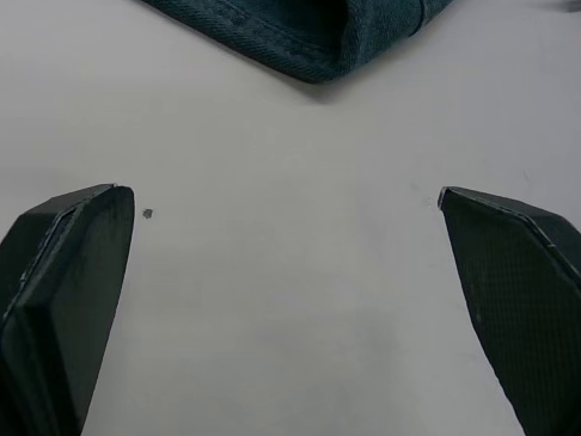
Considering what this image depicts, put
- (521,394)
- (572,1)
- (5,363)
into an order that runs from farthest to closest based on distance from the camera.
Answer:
1. (572,1)
2. (521,394)
3. (5,363)

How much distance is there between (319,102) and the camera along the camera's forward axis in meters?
0.18

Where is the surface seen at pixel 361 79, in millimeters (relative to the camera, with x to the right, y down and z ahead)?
(29, -57, 192)

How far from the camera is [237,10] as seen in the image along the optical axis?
0.18 metres

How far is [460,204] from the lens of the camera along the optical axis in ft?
0.31

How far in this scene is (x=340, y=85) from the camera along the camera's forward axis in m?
0.19

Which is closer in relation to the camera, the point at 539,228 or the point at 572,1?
the point at 539,228

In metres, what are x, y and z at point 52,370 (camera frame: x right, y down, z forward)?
(-0.032, 0.021, 0.062)

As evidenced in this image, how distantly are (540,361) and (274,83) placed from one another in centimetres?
13.9

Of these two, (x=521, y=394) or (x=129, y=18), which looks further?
(x=129, y=18)

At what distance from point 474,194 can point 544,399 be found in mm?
39

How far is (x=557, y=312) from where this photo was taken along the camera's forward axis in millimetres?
68

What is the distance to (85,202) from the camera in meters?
0.07

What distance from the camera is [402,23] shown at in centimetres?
18.4

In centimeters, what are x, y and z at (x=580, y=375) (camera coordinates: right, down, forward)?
(3.8, 2.1, 6.5)

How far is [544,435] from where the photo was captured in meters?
0.07

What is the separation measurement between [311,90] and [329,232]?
0.211ft

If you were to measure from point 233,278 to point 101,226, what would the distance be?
6.3 cm

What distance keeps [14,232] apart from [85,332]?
18 millimetres

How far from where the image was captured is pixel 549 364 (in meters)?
0.07

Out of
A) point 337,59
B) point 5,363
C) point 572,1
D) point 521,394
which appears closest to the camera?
point 5,363

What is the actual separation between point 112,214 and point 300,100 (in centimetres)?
11.2
